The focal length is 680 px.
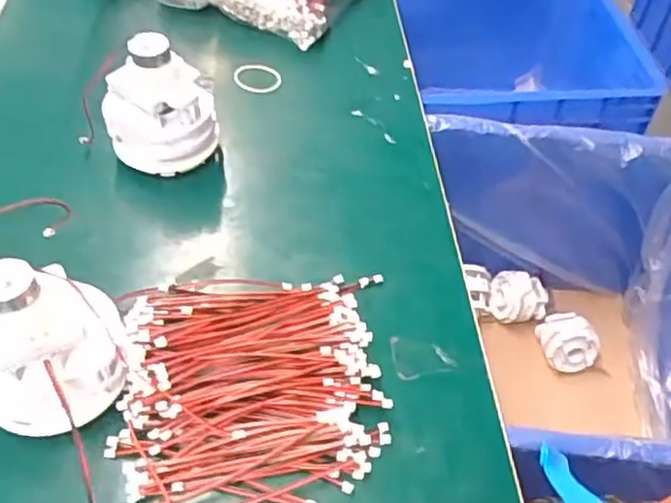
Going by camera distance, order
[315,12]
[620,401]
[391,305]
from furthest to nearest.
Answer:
[620,401] → [315,12] → [391,305]

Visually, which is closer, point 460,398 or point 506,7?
point 460,398

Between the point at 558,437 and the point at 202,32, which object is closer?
the point at 558,437

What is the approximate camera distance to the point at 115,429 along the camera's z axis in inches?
13.37

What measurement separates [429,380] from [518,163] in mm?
509

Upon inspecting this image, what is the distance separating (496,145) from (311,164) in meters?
0.40

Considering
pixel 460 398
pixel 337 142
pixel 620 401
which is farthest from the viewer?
pixel 620 401

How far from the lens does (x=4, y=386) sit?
12.67 inches

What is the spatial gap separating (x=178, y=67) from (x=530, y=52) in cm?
102.2

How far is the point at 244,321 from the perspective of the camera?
1.175 ft

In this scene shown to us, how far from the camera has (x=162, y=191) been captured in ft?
1.54

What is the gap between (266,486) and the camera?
0.33m

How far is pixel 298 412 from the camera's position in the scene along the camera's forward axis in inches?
13.46

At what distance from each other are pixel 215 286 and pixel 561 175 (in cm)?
56.5

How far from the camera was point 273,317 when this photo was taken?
0.36 metres

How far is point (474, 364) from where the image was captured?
37.6cm

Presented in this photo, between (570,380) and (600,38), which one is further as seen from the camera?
(600,38)

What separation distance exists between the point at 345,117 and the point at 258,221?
0.12 m

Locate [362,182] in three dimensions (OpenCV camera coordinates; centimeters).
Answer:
(1.9, -4.7, 46.3)

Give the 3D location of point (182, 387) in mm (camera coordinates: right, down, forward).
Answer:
(-76, 68, 342)

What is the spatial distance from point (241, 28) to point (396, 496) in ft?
1.40

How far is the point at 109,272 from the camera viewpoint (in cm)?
41.0

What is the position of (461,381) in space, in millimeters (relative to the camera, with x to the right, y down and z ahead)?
(69, 71, 369)
